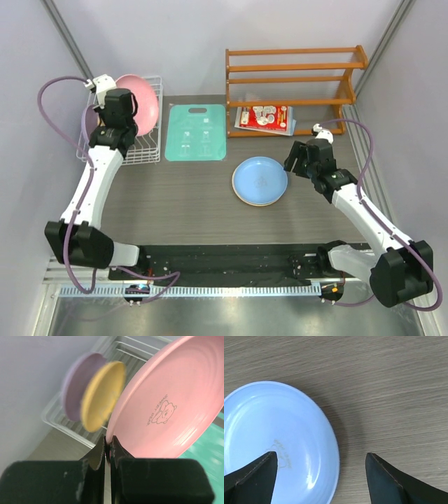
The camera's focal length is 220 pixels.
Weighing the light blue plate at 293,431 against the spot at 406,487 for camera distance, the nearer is the spot at 406,487.
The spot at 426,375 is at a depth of 25.9 centimetres.
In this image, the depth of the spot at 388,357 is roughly 27.0 centimetres.
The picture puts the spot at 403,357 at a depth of 26.6 centimetres.
